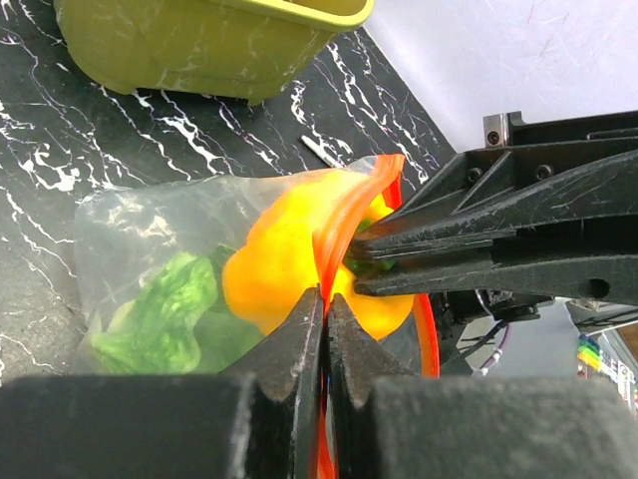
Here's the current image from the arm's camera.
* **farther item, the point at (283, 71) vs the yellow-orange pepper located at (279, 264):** The point at (283, 71)
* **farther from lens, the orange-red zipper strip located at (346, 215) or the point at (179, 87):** The point at (179, 87)
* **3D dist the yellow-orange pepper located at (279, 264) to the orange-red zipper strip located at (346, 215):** 3.4 centimetres
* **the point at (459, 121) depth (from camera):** 72.9 centimetres
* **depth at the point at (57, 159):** 37.4 centimetres
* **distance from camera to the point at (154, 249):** 36.5 centimetres
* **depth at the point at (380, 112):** 64.7 centimetres
